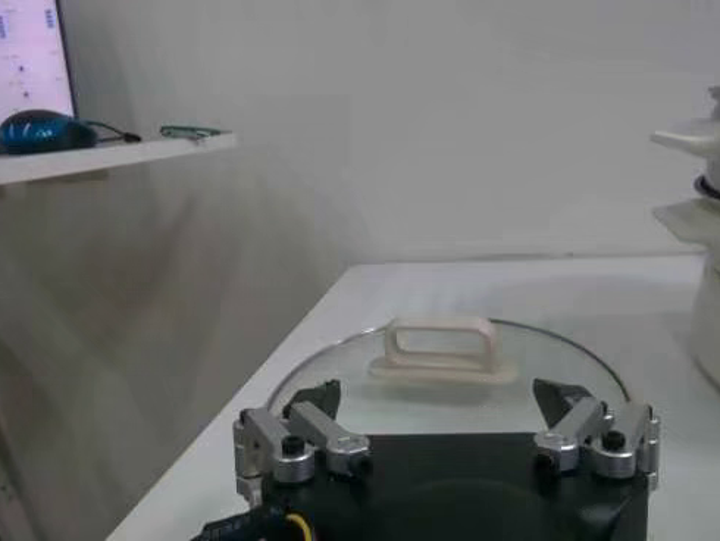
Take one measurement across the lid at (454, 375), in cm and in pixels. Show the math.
Actual size ≈ 28.5 cm
Opposite edges: (290, 375), (616, 375)
Size in pixels = 616 - 290 = 326 px
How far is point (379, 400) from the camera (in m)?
0.391
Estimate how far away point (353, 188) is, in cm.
71.8
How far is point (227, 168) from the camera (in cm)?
73.8
